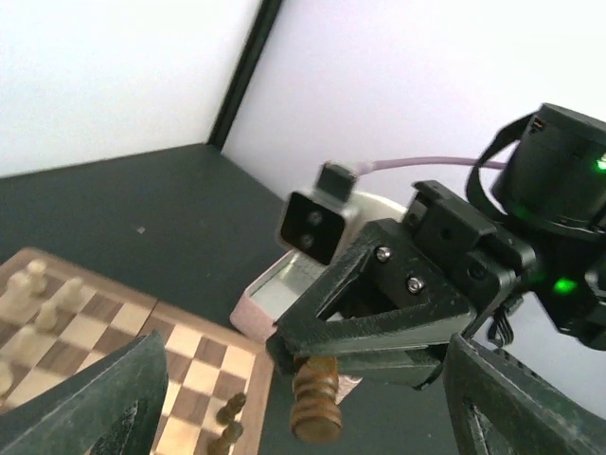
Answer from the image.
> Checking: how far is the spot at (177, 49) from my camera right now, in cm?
Roughly 60.4 cm.
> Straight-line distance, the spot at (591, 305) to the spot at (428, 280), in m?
Somewhere around 0.127 m.
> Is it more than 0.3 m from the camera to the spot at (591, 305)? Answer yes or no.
No
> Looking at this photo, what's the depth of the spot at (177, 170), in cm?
That's 66.4 cm.
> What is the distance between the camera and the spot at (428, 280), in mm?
163 mm, roughly.
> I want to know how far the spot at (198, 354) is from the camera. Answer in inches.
14.8 in from the camera.
